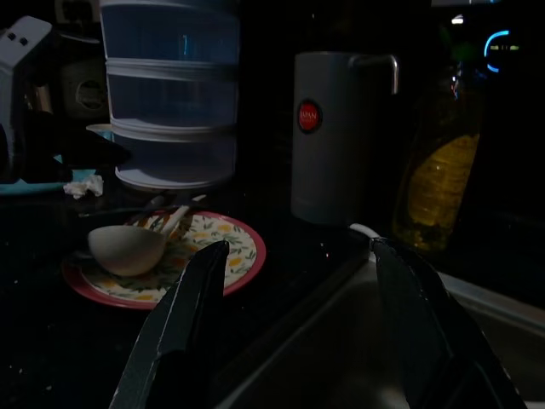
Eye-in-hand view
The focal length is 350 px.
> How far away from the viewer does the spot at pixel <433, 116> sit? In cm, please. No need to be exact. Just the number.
44
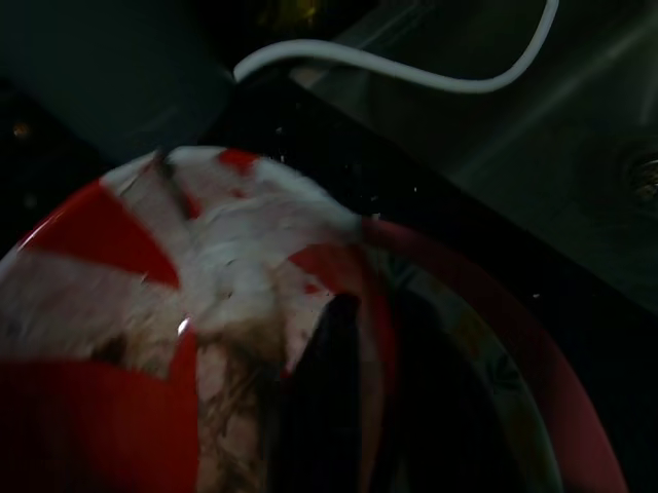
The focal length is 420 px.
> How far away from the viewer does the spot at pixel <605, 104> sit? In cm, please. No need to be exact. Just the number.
47
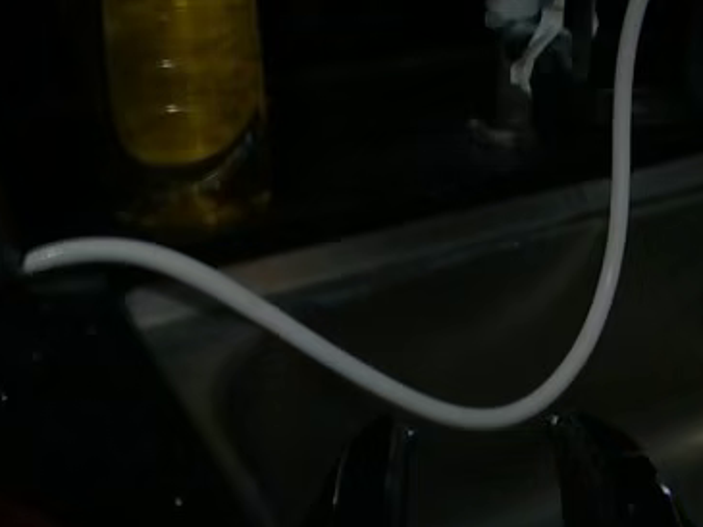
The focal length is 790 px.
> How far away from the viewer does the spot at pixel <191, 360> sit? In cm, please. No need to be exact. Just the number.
33
